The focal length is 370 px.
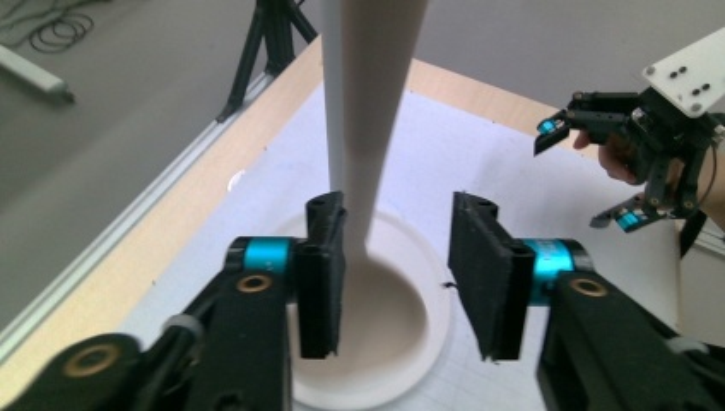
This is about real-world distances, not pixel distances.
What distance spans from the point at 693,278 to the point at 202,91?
5.794 feet

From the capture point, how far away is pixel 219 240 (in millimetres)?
399

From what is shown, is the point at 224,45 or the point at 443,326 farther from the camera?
the point at 224,45

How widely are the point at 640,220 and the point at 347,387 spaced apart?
28.5cm

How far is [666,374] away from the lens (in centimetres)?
4.9

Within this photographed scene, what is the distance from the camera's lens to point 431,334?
351mm

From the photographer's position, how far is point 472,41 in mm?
1640

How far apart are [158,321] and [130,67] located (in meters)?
1.488

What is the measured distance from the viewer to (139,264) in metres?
0.386

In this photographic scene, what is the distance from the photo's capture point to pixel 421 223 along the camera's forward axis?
1.407 ft

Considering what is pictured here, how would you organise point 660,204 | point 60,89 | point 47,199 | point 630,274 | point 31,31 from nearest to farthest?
1. point 660,204
2. point 630,274
3. point 47,199
4. point 60,89
5. point 31,31

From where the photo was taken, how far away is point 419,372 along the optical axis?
33.2 cm

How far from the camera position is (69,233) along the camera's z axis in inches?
42.74

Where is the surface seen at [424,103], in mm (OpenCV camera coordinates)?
(90, -148, 537)

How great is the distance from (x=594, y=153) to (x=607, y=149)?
14.3 cm

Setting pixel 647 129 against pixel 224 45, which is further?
pixel 224 45

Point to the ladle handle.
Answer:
(368, 103)

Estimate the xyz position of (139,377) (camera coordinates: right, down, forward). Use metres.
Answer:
(-0.031, 0.024, 0.051)
